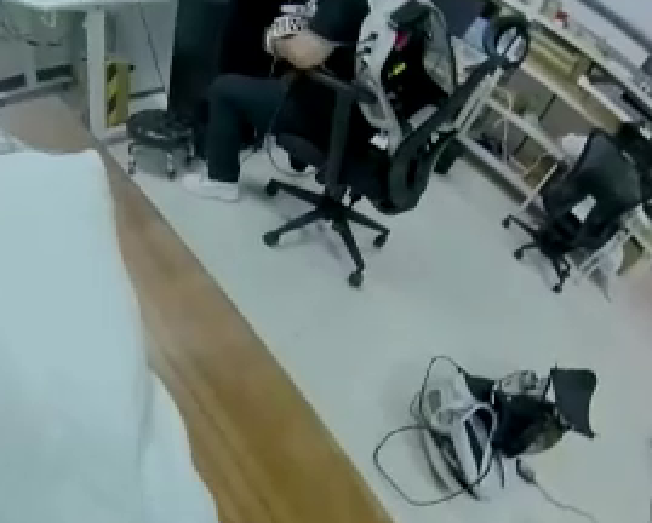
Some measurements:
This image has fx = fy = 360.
Find out if point (267,117) is farther than 3 metres from the camera
Write 1 for yes and 0 for no.
=> 0
Find out if point (389,122) is farther than 0.5 metres from the camera
Write 1 for yes and 0 for no.
=> 1
Find out if point (309,228) is farther than 4 metres from the camera
Write 1 for yes and 0 for no.
=> 0
Find out if point (357,361) is farther than 0.7 metres from the camera
Write 1 for yes and 0 for no.
=> 1
Find out if point (224,233) is farther than 3.3 metres from the camera
Write 1 for yes and 0 for no.
=> 0
Find out if point (182,88) is farther than 3 metres from the camera
Write 1 for yes and 0 for no.
=> 0
What's the spatial distance between point (357,361) and point (389,122)? Give it in metres.
=> 0.81 metres
